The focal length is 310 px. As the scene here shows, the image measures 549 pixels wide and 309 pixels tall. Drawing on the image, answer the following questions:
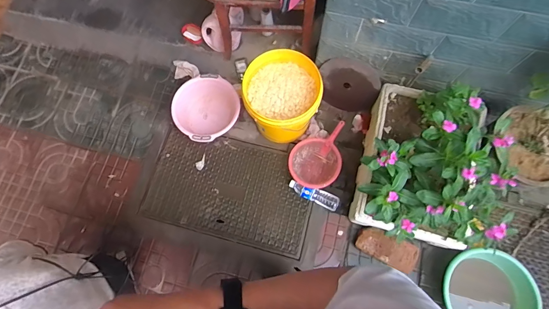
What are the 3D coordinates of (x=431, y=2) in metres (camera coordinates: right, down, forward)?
(0.452, -0.440, 0.911)

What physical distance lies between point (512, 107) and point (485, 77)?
5.51 inches

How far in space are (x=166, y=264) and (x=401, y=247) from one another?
964mm

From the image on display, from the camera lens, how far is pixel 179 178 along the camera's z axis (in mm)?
1453

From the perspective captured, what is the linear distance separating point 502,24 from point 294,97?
0.67m

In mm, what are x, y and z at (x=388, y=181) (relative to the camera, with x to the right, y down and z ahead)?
(349, 82, 976)

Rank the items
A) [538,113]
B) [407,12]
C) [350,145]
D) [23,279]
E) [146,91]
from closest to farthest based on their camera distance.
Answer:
1. [23,279]
2. [407,12]
3. [538,113]
4. [350,145]
5. [146,91]

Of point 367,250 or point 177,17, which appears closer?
point 367,250

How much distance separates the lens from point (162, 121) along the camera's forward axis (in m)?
1.52

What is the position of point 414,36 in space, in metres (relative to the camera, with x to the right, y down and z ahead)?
(0.467, -0.393, 1.053)

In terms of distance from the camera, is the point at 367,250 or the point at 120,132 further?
the point at 120,132

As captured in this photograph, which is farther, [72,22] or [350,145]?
[72,22]

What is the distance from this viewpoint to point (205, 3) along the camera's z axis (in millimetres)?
1583

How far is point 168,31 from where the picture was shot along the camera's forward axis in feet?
5.18

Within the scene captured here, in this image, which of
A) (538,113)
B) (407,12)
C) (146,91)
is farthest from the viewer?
(146,91)

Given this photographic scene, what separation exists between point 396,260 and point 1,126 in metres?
1.93

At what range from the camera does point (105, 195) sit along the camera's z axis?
4.678 feet

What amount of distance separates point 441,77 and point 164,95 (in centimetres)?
123.8

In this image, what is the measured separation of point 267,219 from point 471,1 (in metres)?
1.04

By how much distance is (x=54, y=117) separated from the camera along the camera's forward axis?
152.6 centimetres

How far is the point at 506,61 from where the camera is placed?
3.380 ft

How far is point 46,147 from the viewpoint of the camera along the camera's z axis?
148.0 centimetres

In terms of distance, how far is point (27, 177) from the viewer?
56.55 inches
